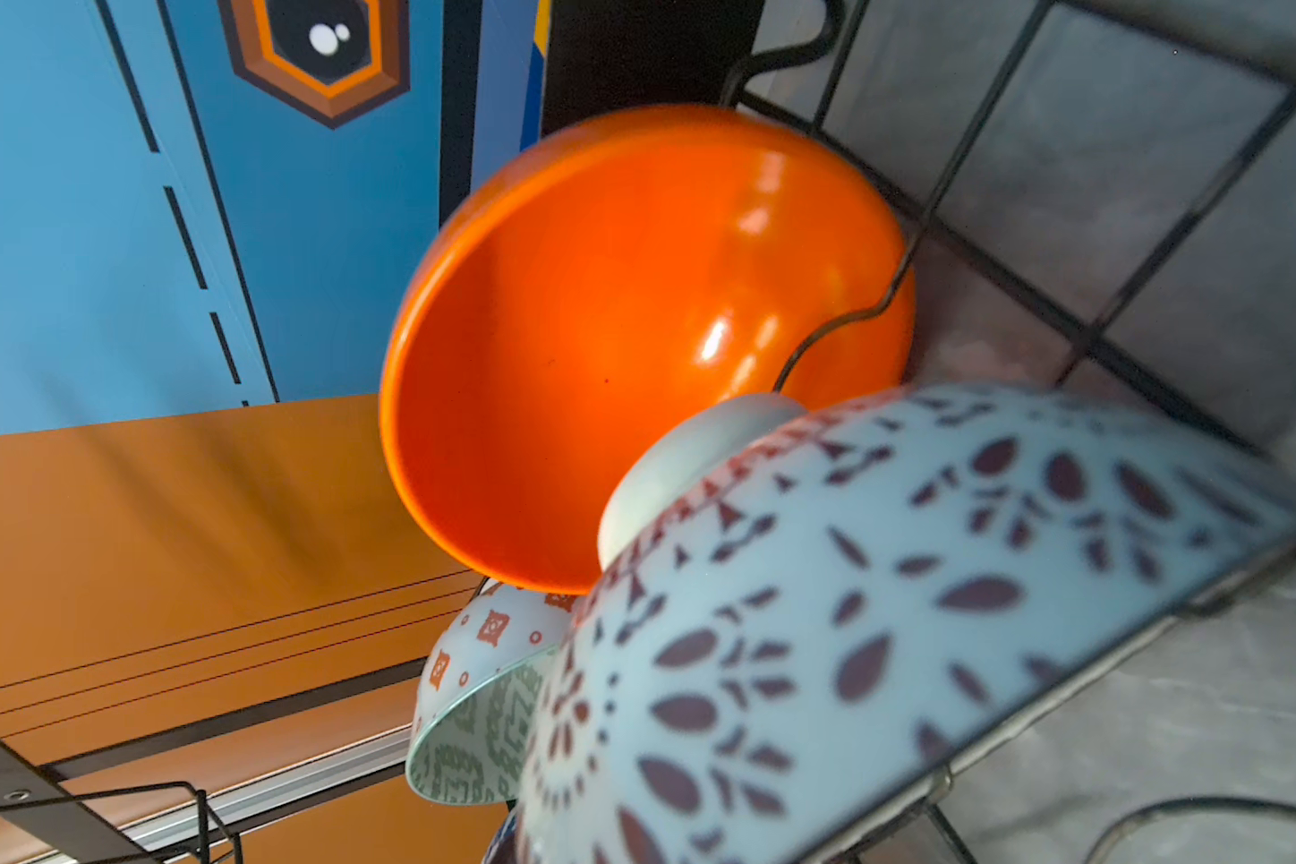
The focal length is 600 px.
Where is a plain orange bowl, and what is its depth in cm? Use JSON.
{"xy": [623, 286], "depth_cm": 12.8}
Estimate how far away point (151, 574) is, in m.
0.310
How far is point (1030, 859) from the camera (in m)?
0.136
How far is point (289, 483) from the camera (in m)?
0.294
